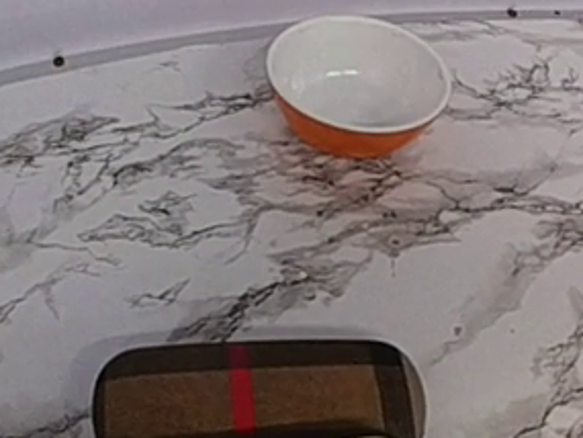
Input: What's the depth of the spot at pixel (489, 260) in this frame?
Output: about 416 millimeters
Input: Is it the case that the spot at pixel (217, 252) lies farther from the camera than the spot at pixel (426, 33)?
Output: nope
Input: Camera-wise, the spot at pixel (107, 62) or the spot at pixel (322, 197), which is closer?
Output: the spot at pixel (322, 197)
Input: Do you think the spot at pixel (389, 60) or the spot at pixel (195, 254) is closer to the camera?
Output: the spot at pixel (195, 254)
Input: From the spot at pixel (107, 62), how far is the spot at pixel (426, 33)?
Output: about 258 millimeters
